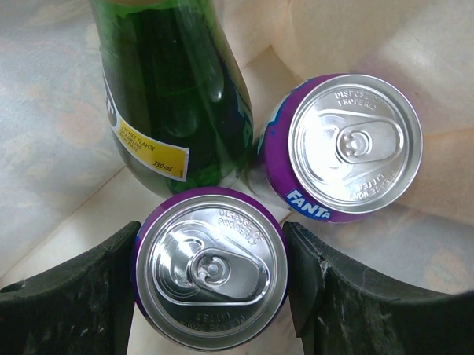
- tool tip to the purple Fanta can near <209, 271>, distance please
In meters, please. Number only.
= 0.040
